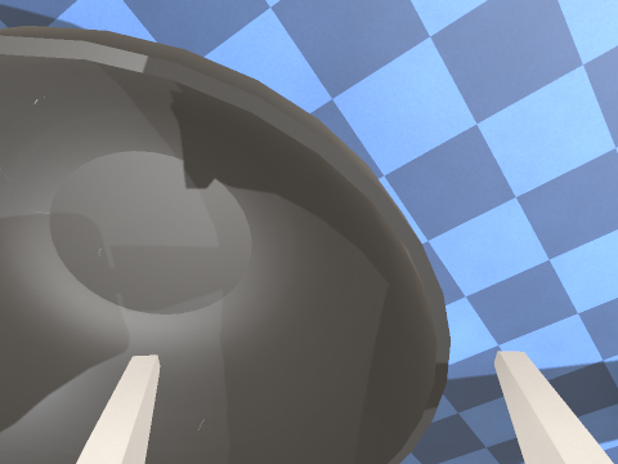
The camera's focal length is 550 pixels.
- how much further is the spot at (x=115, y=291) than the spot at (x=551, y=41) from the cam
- 4.2 centimeters.
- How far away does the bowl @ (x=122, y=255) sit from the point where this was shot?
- 18.3 centimeters.
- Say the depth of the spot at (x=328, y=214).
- 15.8 centimeters.
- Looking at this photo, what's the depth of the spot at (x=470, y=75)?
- 15.5 centimeters.
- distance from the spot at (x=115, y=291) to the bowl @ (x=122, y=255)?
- 1.7 centimeters.
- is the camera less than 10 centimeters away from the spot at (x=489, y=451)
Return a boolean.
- False
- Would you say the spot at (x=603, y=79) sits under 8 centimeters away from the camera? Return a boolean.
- False
